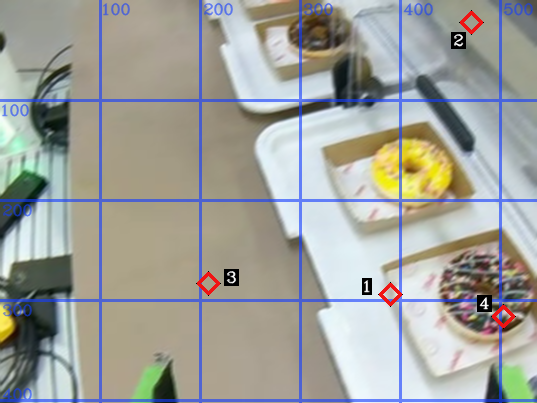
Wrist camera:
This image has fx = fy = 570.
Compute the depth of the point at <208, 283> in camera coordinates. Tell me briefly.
The point at <208, 283> is at a depth of 0.610 m.

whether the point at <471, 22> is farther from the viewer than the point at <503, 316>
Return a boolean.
true

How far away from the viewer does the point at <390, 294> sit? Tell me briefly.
The camera sees the point at <390, 294> at a depth of 0.561 m.

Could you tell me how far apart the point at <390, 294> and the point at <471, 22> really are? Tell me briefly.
The 3D distance between the point at <390, 294> and the point at <471, 22> comes to 2.247 m.

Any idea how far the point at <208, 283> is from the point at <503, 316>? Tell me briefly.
Taking depth into account, the point at <208, 283> and the point at <503, 316> are 0.309 m apart.

